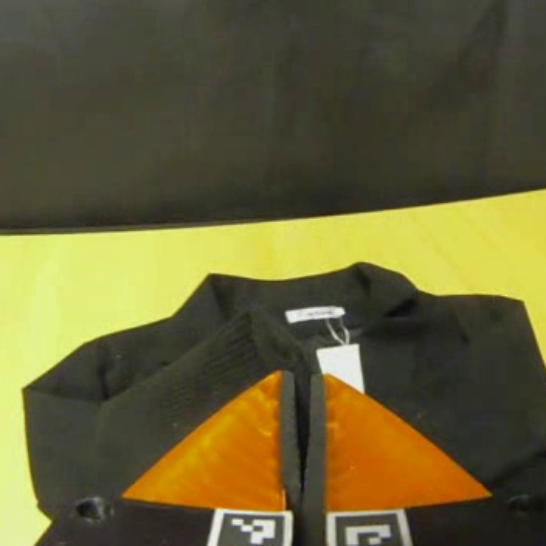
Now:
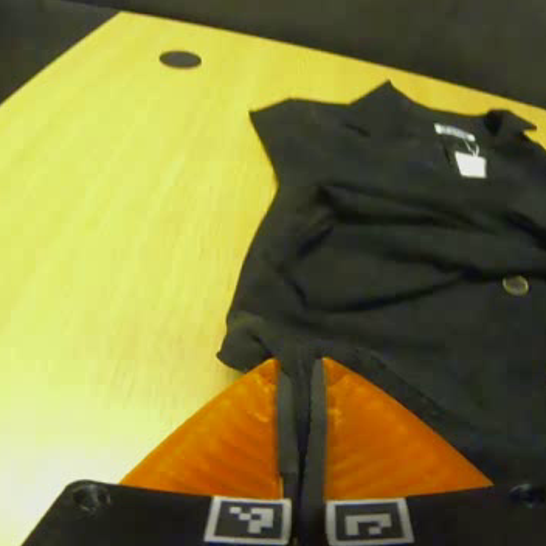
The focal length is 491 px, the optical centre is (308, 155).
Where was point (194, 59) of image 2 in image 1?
out of view
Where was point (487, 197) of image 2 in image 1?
hidden
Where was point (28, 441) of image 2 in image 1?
out of view
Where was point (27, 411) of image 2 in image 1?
out of view
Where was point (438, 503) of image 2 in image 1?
on the gripper
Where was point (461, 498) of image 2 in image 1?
on the gripper
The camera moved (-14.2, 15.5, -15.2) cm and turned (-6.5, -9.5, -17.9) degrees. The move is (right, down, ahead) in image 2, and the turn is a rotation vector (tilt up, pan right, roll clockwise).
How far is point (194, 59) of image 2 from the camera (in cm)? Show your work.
Same point in image 1: out of view, so can't triangulate
Depth by eye ≈ 59.6 cm
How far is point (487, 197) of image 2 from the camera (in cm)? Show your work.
Same point in image 1: hidden, so can't triangulate
Depth by eye ≈ 39.5 cm
